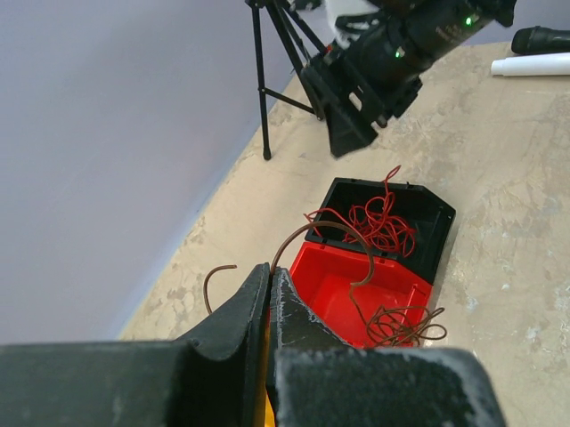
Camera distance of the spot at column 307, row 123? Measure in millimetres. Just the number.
803
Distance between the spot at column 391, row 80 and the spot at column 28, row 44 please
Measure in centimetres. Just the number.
54.8
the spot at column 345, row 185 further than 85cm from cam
Nope.
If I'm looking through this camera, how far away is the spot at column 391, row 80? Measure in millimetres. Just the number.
318
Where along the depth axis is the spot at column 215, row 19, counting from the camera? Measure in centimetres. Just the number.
76.3
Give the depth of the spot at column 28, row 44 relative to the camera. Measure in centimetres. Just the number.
52.2
